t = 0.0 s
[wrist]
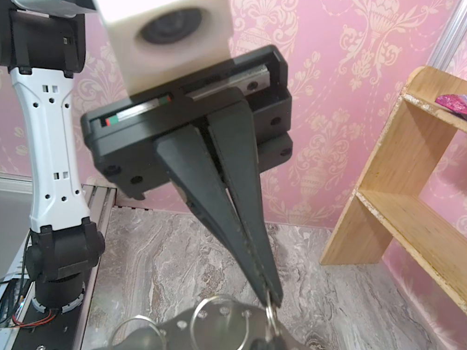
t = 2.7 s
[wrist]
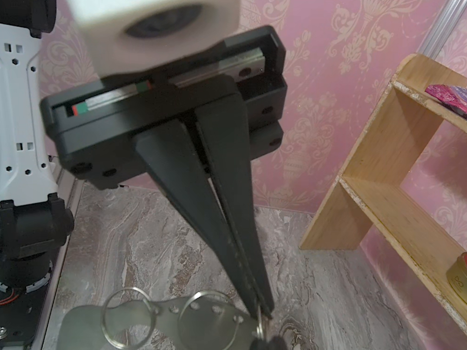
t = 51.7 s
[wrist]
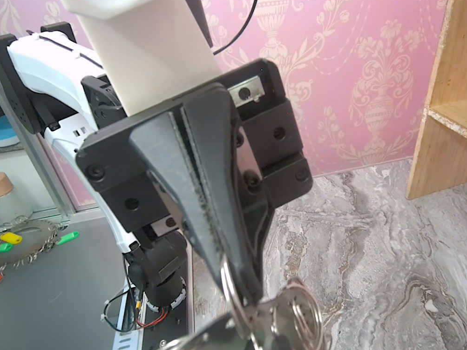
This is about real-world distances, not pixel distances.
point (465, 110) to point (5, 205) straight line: 101.2 centimeters.
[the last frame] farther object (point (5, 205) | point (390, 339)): Point (5, 205).
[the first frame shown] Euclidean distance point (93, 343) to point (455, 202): 78.3 centimeters.
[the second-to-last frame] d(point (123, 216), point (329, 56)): 58.4 centimeters.
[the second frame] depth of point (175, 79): 13.5 centimeters.
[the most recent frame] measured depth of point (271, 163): 16.6 centimeters.
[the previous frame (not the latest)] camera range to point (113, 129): 12.6 centimeters.
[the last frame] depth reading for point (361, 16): 67.4 centimeters.
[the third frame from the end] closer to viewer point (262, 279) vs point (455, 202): Point (262, 279).
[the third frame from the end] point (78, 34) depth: 42.7 centimeters.
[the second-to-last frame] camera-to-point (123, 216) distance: 67.2 centimeters.
